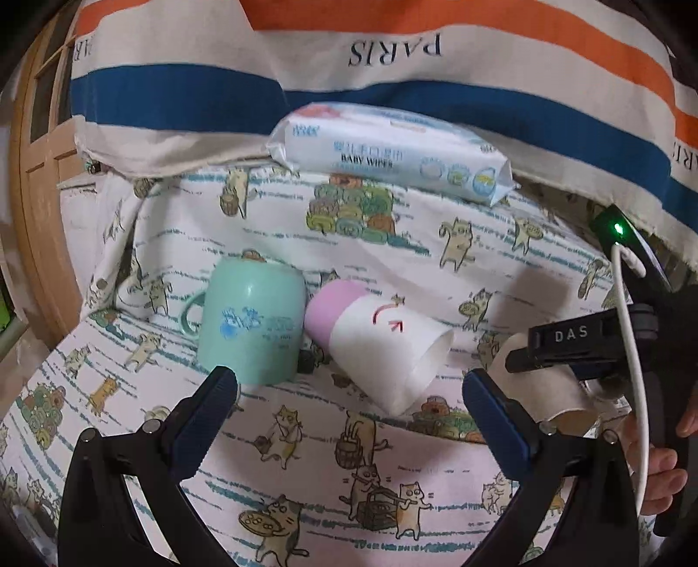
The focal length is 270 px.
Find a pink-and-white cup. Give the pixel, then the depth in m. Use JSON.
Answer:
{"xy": [375, 349], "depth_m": 0.176}

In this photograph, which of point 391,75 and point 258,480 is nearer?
point 258,480

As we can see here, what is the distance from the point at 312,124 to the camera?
0.177m

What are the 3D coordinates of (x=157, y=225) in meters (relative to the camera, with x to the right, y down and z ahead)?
(-0.188, -0.065, 0.209)

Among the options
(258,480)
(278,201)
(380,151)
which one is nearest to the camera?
(258,480)

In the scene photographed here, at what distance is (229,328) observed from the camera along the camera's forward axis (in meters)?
0.178

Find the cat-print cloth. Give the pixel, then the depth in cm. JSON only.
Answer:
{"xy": [305, 458], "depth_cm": 15.6}

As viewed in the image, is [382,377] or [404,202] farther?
[404,202]

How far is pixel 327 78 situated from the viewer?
228 mm

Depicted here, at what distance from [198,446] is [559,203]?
1.686 feet

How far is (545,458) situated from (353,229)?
0.205m

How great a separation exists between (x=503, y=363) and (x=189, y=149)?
1.112ft

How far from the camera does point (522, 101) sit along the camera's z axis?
0.620 feet

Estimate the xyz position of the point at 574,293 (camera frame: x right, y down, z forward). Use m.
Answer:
(0.272, 0.002, 0.237)

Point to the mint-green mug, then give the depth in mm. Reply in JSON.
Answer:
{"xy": [253, 323], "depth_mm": 181}

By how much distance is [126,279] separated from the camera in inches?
8.47

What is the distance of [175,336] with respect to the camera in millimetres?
225

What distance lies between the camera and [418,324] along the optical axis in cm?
17.5

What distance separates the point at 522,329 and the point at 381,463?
0.769 feet

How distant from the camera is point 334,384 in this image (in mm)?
214
